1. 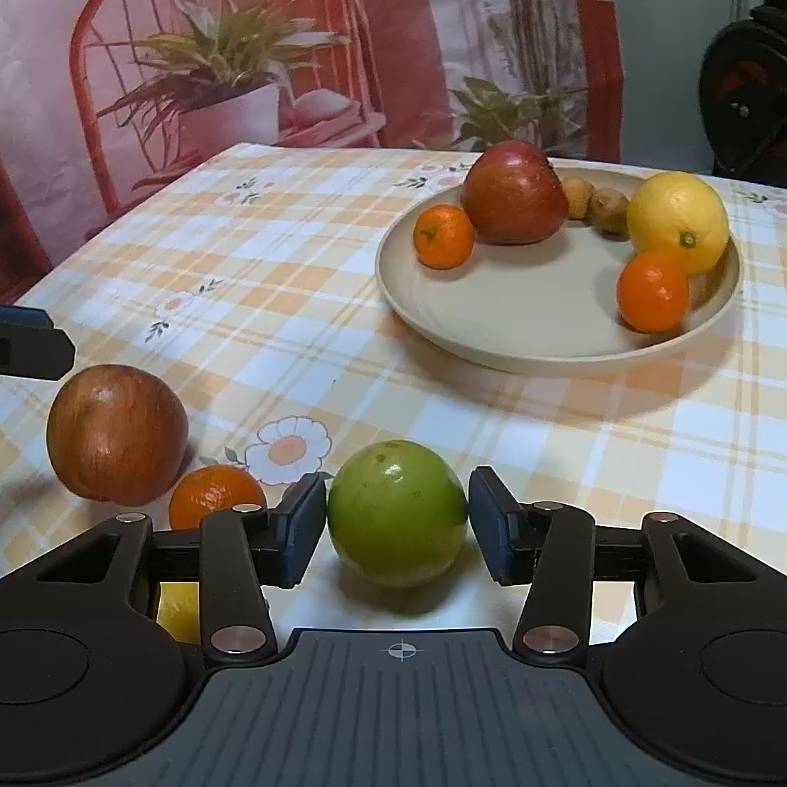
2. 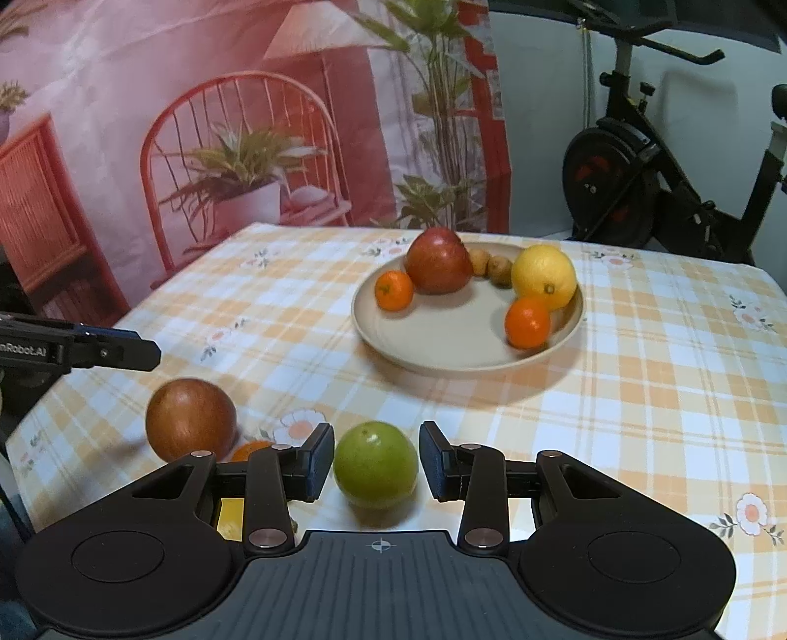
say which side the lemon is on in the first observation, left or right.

right

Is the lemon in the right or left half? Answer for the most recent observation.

right

